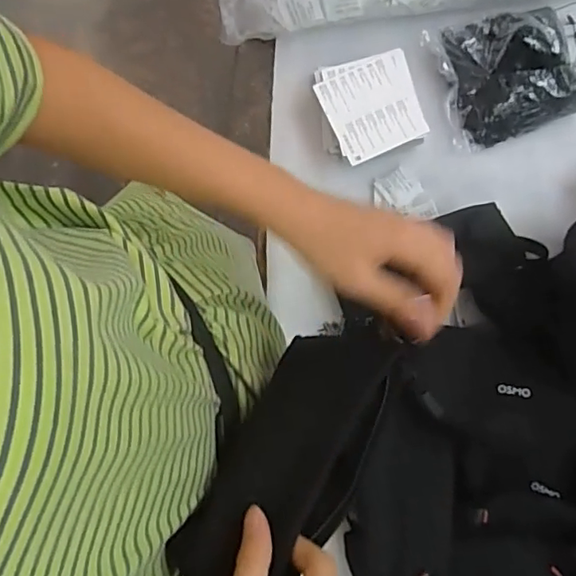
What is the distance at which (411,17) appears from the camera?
59.2 centimetres

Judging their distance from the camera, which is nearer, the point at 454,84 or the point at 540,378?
the point at 540,378

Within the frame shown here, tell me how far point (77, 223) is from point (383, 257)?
194mm

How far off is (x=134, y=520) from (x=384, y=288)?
0.612 ft

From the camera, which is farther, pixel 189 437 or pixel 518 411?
pixel 518 411

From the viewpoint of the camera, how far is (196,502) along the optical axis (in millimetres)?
343

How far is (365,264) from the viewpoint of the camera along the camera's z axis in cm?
34.6

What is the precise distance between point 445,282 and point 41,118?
272 millimetres

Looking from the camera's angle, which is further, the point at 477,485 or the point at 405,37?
the point at 405,37

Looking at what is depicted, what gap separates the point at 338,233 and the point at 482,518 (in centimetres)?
31.5

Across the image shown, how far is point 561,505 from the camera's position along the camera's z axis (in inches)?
19.03

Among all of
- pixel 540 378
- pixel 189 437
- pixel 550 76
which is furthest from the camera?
pixel 550 76

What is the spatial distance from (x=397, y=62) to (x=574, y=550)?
48.3 cm

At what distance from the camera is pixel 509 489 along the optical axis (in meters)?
0.502

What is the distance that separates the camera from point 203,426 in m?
0.348

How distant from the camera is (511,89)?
1.764ft

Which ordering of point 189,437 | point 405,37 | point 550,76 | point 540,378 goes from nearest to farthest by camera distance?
point 189,437
point 540,378
point 550,76
point 405,37

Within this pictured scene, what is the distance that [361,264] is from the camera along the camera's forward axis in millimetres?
346

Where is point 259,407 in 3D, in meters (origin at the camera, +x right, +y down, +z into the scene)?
(-0.018, 0.079, 0.391)

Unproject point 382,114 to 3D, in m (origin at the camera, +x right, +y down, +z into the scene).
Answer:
(0.100, -0.184, 0.557)

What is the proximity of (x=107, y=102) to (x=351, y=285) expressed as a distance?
19.3 cm

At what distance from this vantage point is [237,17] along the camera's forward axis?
0.597 m

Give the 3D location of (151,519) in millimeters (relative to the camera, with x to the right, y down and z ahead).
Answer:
(-69, 117, 305)
